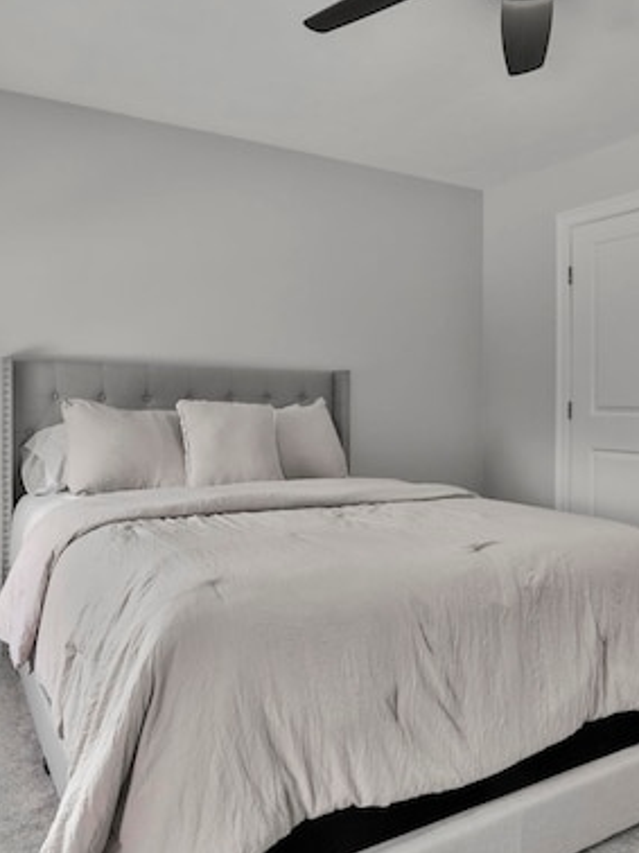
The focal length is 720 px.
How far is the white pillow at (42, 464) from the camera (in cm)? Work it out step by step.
Endpoints: (44, 427), (44, 496)
Physical size ≈ 25.9 cm
Size in pixels = 496 - 427 = 69 px
Depth = focal length · physical size / size in pixels = 720 · 25.9 / 69 = 270.3 cm
